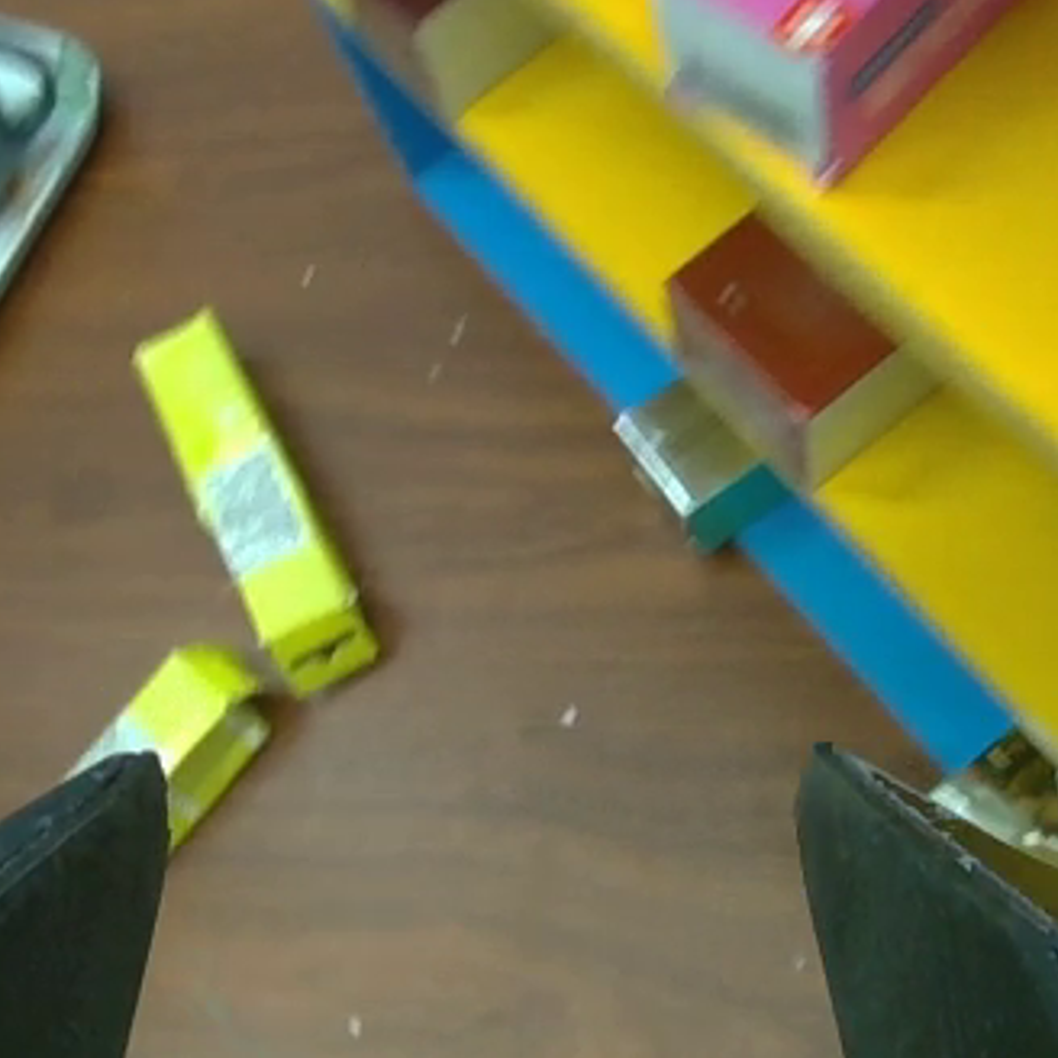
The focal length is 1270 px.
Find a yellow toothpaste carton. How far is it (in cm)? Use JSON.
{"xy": [253, 504], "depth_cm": 51.6}
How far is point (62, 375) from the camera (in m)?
0.606
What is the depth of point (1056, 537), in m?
0.319
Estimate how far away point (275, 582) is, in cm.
50.1
